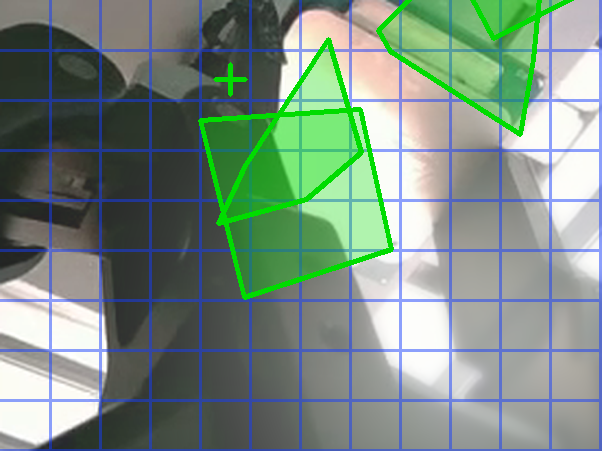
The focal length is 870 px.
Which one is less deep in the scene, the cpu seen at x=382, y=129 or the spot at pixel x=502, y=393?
spot at pixel x=502, y=393
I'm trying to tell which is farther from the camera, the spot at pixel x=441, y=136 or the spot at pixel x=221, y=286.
spot at pixel x=441, y=136
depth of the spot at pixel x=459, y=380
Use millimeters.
258
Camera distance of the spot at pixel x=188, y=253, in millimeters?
99
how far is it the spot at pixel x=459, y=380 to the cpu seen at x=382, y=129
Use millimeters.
129
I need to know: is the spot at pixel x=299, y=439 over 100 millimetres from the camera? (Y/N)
N
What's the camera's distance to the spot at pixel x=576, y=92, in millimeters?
203
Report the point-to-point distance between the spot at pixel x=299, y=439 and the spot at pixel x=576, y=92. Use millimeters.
155
